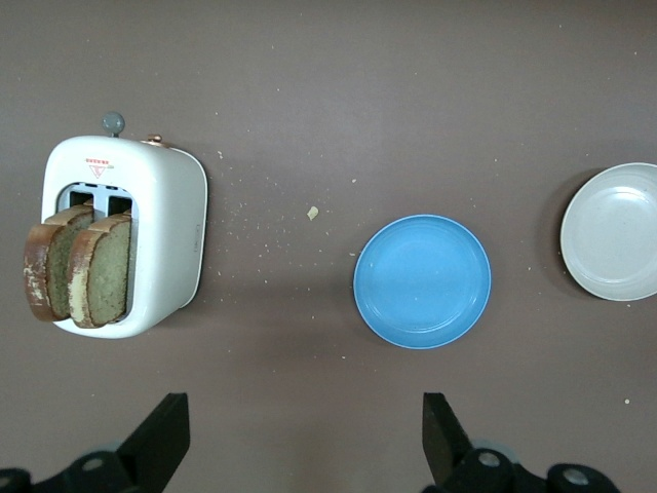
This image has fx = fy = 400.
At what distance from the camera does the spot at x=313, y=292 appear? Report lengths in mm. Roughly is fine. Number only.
599
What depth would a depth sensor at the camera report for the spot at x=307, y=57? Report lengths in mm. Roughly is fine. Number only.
551
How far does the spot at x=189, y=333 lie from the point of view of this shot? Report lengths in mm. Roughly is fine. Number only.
608
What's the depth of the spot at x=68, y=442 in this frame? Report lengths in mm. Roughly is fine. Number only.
633
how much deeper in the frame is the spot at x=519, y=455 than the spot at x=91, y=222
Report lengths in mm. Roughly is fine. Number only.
212
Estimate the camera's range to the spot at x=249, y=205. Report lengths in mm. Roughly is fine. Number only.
580
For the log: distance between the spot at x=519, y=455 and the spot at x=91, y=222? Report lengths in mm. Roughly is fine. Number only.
701
